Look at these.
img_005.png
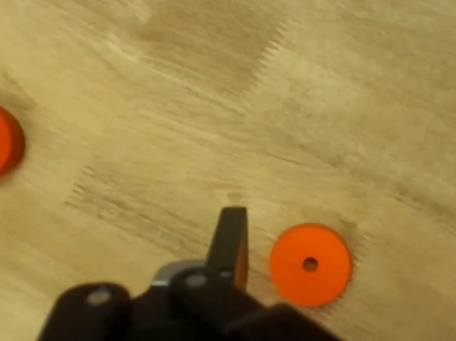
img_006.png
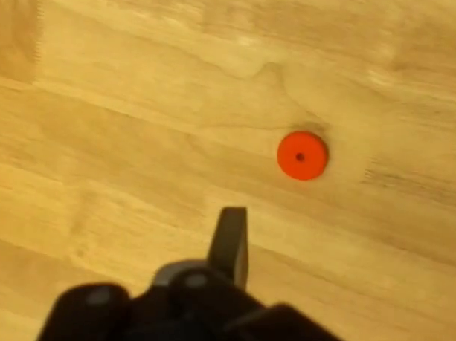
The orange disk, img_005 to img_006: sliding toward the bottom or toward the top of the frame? Toward the top.
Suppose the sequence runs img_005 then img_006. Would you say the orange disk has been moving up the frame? Yes.
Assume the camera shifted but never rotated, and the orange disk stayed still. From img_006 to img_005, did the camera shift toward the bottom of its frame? No.
